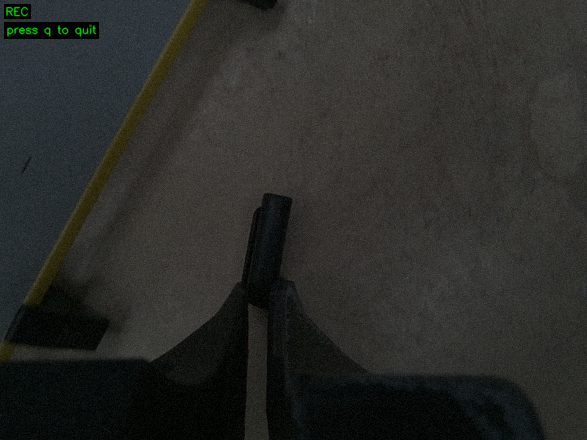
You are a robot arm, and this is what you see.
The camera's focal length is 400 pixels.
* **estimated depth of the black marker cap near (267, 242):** 5.6 inches
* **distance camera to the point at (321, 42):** 6.5 inches
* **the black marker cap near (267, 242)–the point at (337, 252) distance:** 1.3 inches
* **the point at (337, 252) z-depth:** 6.3 inches
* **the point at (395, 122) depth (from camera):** 6.4 inches
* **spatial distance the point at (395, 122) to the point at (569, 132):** 2.9 inches
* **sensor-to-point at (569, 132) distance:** 6.4 inches
